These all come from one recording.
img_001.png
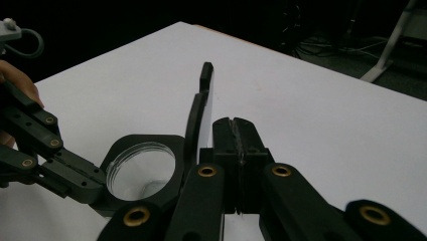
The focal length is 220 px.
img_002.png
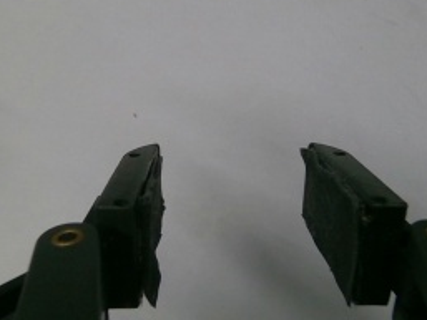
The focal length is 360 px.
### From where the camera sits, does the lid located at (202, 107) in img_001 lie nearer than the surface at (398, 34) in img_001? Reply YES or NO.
YES

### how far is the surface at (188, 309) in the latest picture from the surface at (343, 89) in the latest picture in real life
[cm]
11.3 centimeters

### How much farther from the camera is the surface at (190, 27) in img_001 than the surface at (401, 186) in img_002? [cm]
44.2 centimeters

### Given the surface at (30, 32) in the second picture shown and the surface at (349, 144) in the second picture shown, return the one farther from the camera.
the surface at (30, 32) in the second picture shown

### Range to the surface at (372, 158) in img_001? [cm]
25.6 centimeters

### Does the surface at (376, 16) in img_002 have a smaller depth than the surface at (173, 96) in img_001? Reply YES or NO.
YES

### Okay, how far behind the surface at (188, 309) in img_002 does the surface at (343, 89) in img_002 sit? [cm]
3.4 centimeters

